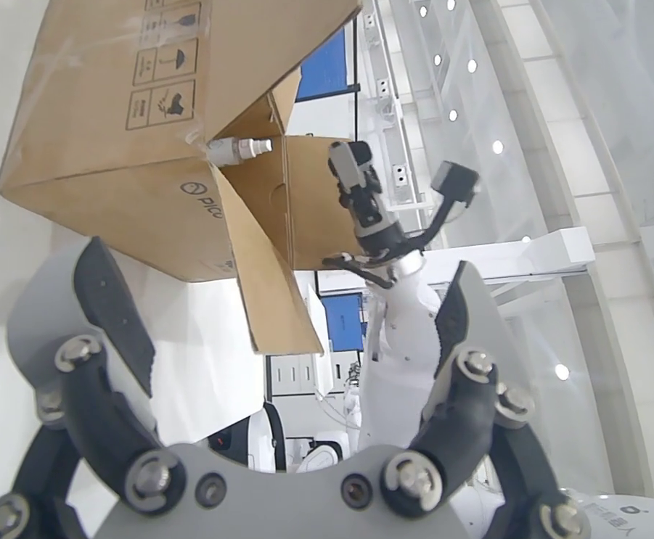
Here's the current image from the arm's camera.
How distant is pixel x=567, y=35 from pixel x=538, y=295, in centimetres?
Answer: Approximately 375.1 centimetres.
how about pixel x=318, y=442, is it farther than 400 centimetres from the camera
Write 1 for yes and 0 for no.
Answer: 0
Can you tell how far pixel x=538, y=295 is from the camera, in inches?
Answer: Approximately 232.2 inches.
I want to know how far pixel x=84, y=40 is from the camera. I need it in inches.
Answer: Approximately 9.3 inches.
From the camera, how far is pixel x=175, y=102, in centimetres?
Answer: Approximately 21.0 centimetres.
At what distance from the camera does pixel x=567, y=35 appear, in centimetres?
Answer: Approximately 447.0 centimetres.
